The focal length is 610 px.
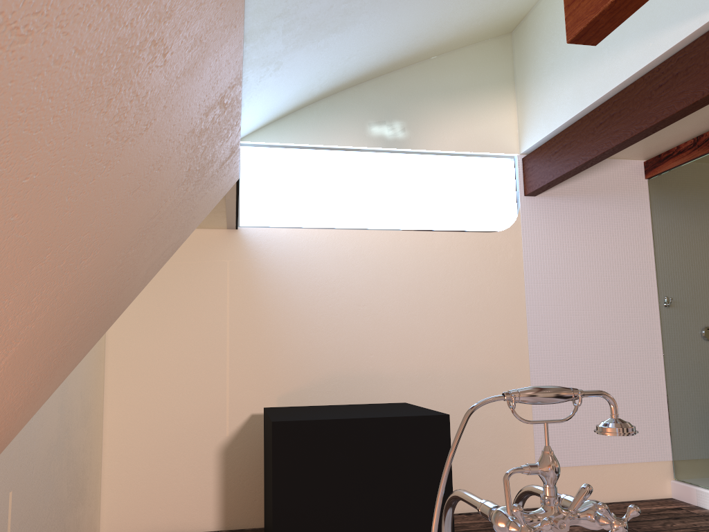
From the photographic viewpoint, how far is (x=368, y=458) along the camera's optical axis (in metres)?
2.94

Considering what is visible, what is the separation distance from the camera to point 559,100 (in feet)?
13.2

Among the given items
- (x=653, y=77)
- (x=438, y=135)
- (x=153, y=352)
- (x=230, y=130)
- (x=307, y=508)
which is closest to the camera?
(x=230, y=130)

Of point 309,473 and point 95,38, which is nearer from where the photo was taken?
point 95,38

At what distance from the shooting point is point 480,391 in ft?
13.9

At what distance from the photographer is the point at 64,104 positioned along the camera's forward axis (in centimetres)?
61

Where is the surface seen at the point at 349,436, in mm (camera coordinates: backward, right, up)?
(-2935, -25, -696)

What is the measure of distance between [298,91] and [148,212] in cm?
304

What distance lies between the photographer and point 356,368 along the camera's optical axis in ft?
13.5

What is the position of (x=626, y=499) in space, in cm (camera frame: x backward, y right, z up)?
(-438, 194, -149)

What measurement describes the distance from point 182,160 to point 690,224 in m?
4.14

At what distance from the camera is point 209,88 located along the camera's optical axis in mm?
950

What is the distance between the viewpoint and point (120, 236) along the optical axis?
1073 mm

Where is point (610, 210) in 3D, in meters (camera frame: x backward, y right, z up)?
(-4.62, 1.93, 0.60)

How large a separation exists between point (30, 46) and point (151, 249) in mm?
862

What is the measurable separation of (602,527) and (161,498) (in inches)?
131

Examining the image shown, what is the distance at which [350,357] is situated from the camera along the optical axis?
4.10 metres

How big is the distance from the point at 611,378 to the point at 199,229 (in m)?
3.09

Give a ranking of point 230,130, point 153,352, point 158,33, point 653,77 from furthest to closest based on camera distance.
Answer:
point 153,352 > point 653,77 > point 230,130 > point 158,33

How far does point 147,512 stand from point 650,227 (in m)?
4.07

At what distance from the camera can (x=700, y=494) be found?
4173 mm

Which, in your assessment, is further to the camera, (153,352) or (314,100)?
(314,100)

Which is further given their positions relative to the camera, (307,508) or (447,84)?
(447,84)
